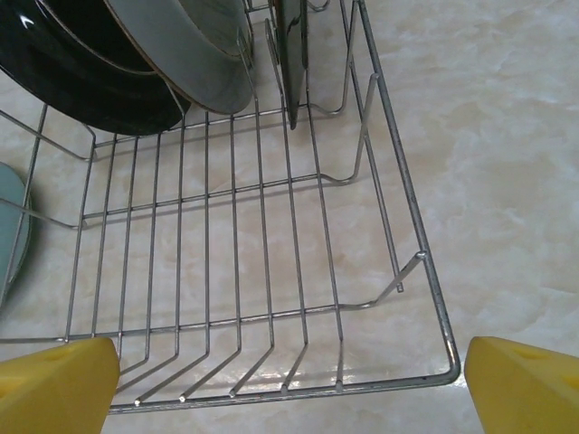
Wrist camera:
Question: Which sits closer to the camera, pixel x=300, y=139 or pixel x=431, y=336, in this frame?
(A) pixel x=300, y=139
(B) pixel x=431, y=336
Answer: (B)

Question: How far into the scene is pixel x=563, y=79, counting from the camera?
(A) 32 cm
(B) 67 cm
(C) 142 cm
(D) 15 cm
Answer: (A)

Question: Find the distance between pixel x=191, y=127 and the camera.
(A) 14 cm
(B) 38 cm
(C) 62 cm
(D) 23 cm
Answer: (B)

